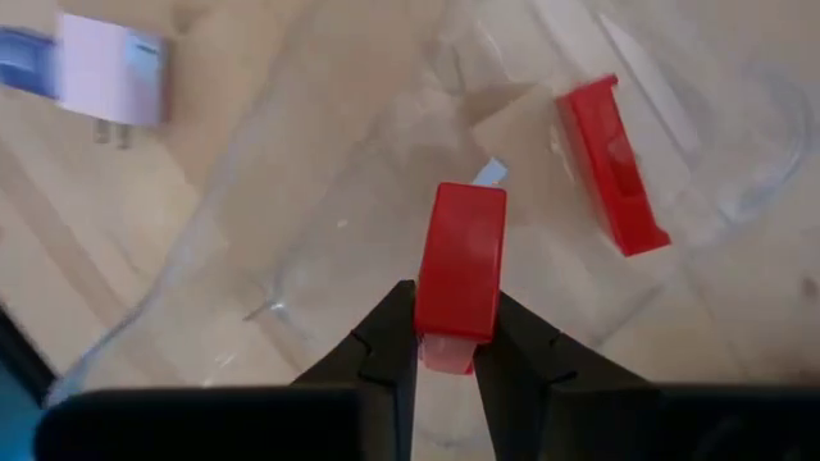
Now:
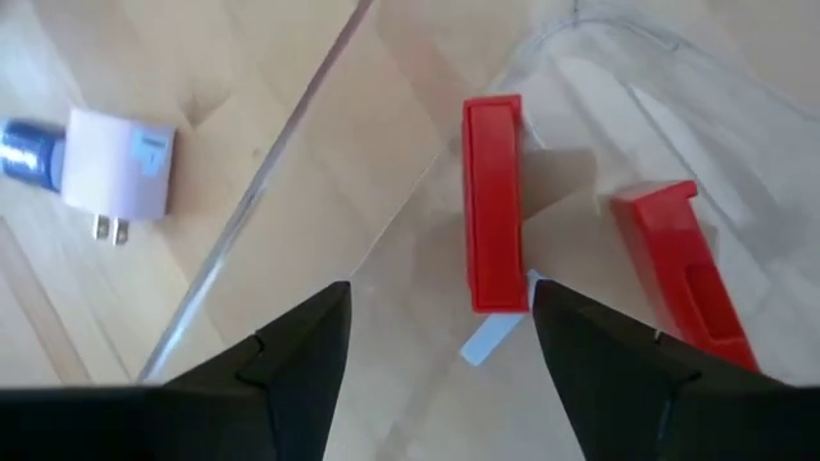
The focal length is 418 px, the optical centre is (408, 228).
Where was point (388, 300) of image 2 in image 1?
[372, 193]
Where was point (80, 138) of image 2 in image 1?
[74, 43]
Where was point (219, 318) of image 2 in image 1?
[220, 216]
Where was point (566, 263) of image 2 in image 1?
[523, 156]
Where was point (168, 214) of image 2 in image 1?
[165, 121]
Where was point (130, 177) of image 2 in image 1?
[128, 82]
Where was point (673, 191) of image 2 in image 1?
[600, 82]
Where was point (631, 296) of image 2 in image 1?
[573, 183]
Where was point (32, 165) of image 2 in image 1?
[26, 71]
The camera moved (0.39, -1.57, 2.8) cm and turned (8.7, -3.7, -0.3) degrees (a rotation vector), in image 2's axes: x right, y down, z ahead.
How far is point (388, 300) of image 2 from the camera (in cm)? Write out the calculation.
In image 1: (372, 193)
Lens distortion: small
Corrected for the turn = (372, 193) rotated by (-8.7, 3.7, 0.3) degrees = (399, 257)
Shift in y = 257 - 300 = -43 px
Pixels from centre = 257 - 228 = 29 px
Depth = (focal length · move down - pixels from centre · move ahead) / shift = (418 · (-1.57) - 29 · 2.8) / (-43) = (-656.26 - 81.2) / (-43) = -737.46 / (-43) = 17.2 cm
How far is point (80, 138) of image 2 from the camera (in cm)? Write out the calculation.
In image 1: (74, 43)
Lens distortion: small
Corrected for the turn = (74, 43) rotated by (-8.7, 3.7, 0.3) degrees = (132, 120)
Shift in x = 132 - 80 = 52 px
Pixels from centre = 132 - 408 = -276 px
Depth = (focal length · move right - pixels from centre · move ahead) / shift = (418 · 0.39 - (-276) · 2.8) / 52 = (163.02 - (-772.8)) / 52 = 935.82 / 52 = 18.0 cm
